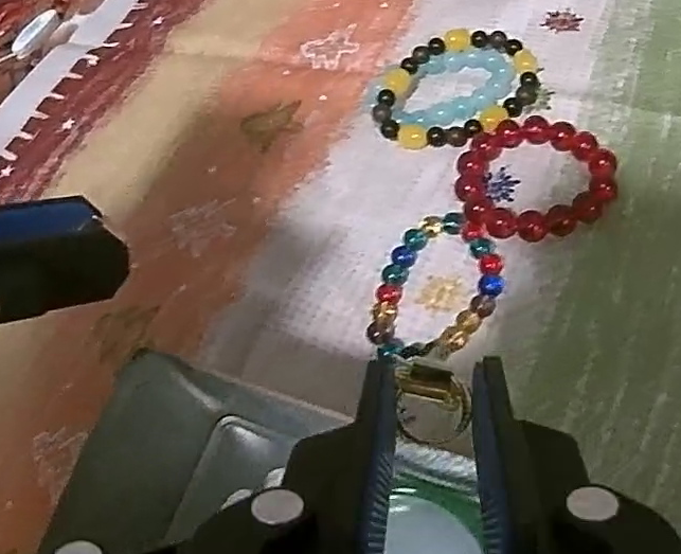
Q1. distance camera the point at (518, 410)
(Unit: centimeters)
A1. ~23.4 centimeters.

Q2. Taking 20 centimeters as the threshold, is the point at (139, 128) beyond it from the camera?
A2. Yes.

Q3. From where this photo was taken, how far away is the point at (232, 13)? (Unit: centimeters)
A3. ~43.2 centimeters.

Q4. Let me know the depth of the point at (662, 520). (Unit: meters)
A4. ~0.074 meters.

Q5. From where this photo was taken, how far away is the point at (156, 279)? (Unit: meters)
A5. ~0.316 meters.

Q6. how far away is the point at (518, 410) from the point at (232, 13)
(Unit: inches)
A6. ~13.4 inches.

